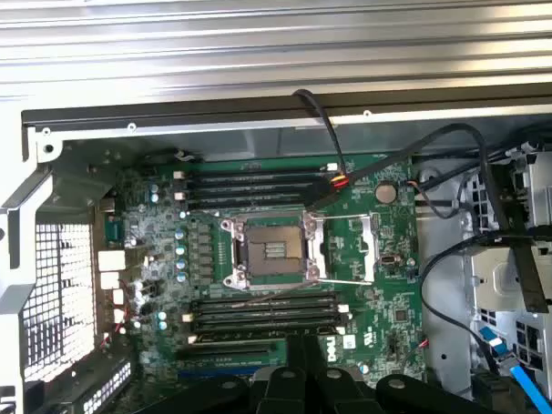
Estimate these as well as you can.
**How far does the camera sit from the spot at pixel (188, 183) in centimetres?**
35.1cm

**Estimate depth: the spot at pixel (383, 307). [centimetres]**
35.6cm

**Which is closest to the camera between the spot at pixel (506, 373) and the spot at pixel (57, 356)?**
The spot at pixel (57, 356)

